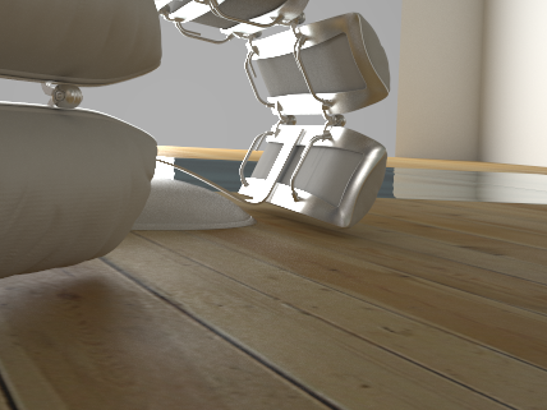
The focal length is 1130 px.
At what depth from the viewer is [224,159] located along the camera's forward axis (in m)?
5.14

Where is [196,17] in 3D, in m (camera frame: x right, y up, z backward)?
(-0.12, 0.30, -1.78)

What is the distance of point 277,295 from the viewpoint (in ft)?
3.15

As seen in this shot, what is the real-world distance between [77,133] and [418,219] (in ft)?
3.80

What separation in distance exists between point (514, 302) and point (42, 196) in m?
0.44

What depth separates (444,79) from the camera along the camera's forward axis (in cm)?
824

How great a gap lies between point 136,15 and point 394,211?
4.17 feet

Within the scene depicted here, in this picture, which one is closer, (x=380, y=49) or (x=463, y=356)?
(x=463, y=356)

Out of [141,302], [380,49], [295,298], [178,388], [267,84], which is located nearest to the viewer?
[178,388]

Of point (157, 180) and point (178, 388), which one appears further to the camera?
point (157, 180)

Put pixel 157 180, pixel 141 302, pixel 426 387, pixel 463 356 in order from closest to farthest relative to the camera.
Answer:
pixel 426 387 < pixel 463 356 < pixel 141 302 < pixel 157 180

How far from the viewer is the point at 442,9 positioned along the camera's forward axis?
26.9 feet

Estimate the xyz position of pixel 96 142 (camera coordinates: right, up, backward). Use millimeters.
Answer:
(-144, 50, -912)

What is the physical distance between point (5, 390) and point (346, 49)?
1019 millimetres

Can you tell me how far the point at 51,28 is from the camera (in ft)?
2.65

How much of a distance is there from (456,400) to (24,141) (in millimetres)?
355

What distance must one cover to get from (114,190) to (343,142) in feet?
2.27

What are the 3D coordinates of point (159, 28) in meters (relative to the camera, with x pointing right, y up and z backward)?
(-0.10, 0.16, -1.00)

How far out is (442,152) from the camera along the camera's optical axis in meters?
8.29

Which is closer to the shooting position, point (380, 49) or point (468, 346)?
point (468, 346)

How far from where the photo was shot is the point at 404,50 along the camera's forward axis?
26.6ft

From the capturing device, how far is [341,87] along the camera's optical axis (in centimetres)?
156

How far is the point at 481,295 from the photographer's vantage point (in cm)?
104
